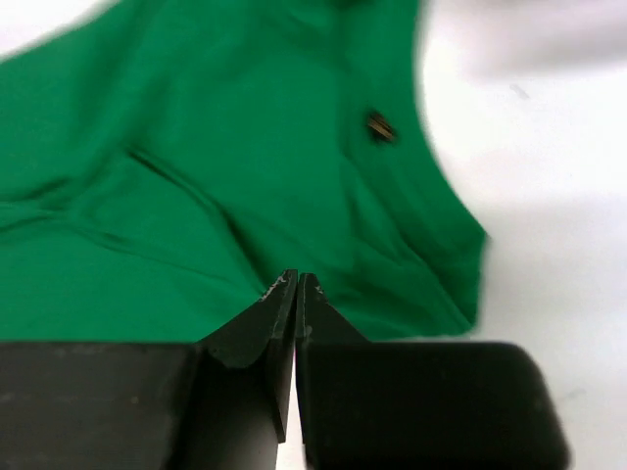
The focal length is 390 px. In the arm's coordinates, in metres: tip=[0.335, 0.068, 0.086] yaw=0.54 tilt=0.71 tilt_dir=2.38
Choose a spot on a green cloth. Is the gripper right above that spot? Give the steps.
Green cloth: at (190, 156)
Spot straight below the gripper: (331, 244)
Error right in the image: about -0.082 m
Error up in the image: about 0.049 m
Image right, in the arm's axes = (cos(yaw), sin(yaw)) = (cos(0.54), sin(0.54)) = (0.858, 0.514)
Image up, in the arm's axes = (-sin(yaw), cos(yaw)) = (-0.514, 0.858)
Move = error right * image right + error up * image up = -0.082 * (0.858, 0.514) + 0.049 * (-0.514, 0.858) = (-0.096, 0.000) m
New position = tip + move = (0.335, 0.068) + (-0.096, 0.000) = (0.239, 0.068) m
Distance to move = sqrt((-0.096)^2 + 0.000^2) = 0.096 m
Lined up (within 0.02 m)? 0.096 >= 0.02, so no
